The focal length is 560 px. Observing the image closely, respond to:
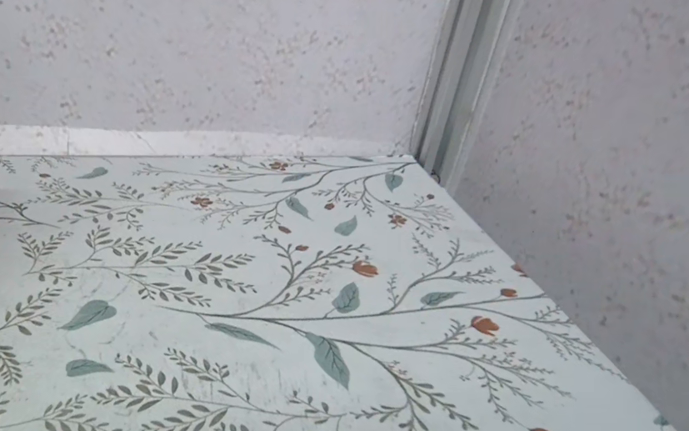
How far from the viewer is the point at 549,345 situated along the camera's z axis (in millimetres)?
351

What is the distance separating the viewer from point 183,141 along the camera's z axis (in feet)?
1.72

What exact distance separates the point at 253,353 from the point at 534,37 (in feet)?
1.08

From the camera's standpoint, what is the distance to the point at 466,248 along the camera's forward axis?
1.413ft

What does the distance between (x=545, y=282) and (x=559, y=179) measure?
0.07 metres

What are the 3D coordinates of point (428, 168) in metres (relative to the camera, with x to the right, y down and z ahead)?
(0.072, -0.038, 0.583)

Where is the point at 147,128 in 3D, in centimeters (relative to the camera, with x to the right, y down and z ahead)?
(-18.4, -7.7, 51.0)

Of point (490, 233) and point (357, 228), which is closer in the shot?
point (357, 228)

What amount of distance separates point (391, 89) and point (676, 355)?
12.53 inches

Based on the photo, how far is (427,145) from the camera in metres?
0.58

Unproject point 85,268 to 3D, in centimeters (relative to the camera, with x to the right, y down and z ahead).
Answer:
(-15.8, 2.9, 31.6)

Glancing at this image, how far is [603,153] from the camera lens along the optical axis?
0.43 meters

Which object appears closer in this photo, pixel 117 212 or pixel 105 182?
pixel 117 212

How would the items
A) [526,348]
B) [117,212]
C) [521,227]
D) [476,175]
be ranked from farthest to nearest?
[476,175] → [521,227] → [117,212] → [526,348]

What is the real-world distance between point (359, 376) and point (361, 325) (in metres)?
0.04

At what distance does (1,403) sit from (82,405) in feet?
0.12

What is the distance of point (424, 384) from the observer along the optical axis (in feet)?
0.98

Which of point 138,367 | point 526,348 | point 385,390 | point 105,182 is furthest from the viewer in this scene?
point 105,182

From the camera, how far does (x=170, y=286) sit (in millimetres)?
321

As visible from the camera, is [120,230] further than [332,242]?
No

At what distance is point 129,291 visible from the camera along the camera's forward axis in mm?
308

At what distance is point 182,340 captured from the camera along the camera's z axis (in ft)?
0.93

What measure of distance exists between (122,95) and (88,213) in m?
0.16
